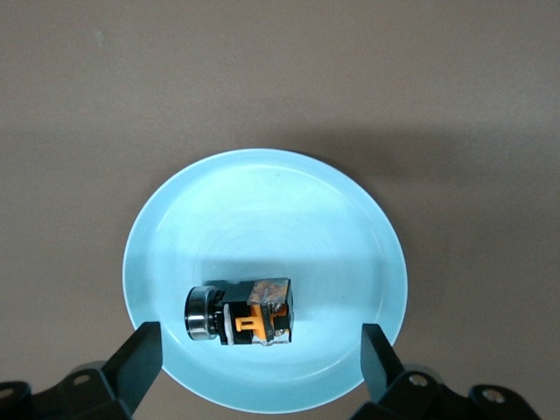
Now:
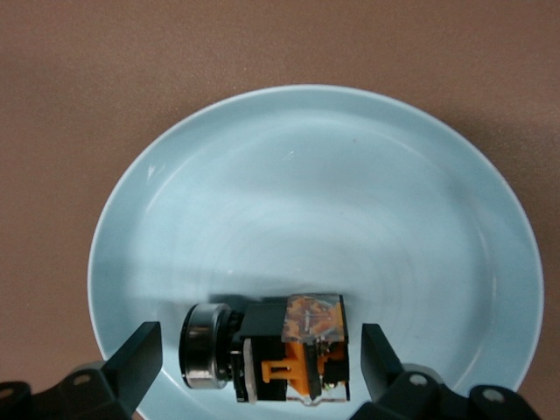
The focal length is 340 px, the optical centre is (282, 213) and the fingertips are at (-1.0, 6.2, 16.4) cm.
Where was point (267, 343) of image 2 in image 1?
[239, 306]
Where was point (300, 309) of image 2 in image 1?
[262, 287]
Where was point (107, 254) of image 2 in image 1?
[133, 259]
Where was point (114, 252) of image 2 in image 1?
[138, 259]
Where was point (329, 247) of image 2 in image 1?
[276, 245]
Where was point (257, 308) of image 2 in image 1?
[234, 288]
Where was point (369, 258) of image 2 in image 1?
[302, 249]
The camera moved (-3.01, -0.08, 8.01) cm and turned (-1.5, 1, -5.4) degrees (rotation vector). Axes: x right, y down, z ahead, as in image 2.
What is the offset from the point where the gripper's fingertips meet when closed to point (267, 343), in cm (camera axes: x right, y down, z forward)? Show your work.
Same point in image 1: (239, 306)
Lens distortion: small
With the camera's turn undone = (239, 306) rotated by (1.5, -1, 5.4) degrees = (225, 292)
Shift in y = 292 - 343 = -51 px
Pixels from centre = 292 - 213 = 79 px
Depth = (focal length * move down - pixels from centre * move ahead) / shift = (340 * (-0.08) - 79 * 8.01) / (-51) = (-27.2 - 632.79) / (-51) = -659.99 / (-51) = 12.9 cm
Right of the camera = (x - centre x) * depth / focal length = (267 - 282) * 12.9 / 340 = -0.6 cm
Down from the camera = (y - centre y) * depth / focal length = (343 - 213) * 12.9 / 340 = 4.9 cm
Offset = (right, down, depth) - fingertips = (-0.6, 4.9, 12.9) - (-1.0, 6.2, 16.4) = (0.4, -1.3, -3.5) cm
Is that point where the fingertips would close? maybe
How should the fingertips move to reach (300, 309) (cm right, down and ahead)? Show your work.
Same point in image 1: (262, 287)
Lens distortion: small
With the camera's turn undone = (262, 287) rotated by (1.5, -1, 5.4) degrees = (250, 275)
Shift in x = 250 - 300 = -50 px
Pixels from centre = 250 - 282 = -32 px
Depth = (focal length * move right - pixels from centre * move ahead) / shift = (340 * (-3.01) - (-32) * 8.01) / (-50) = (-1023.4 - (-256.32)) / (-50) = -767.08 / (-50) = 15.3 cm
Right of the camera = (x - centre x) * depth / focal length = (300 - 282) * 15.3 / 340 = 0.8 cm
Down from the camera = (y - centre y) * depth / focal length = (309 - 213) * 15.3 / 340 = 4.3 cm
Offset = (right, down, depth) - fingertips = (0.8, 4.3, 15.3) - (-1.0, 6.2, 16.4) = (1.8, -1.9, -1.1) cm
Is that point where the fingertips would close? no
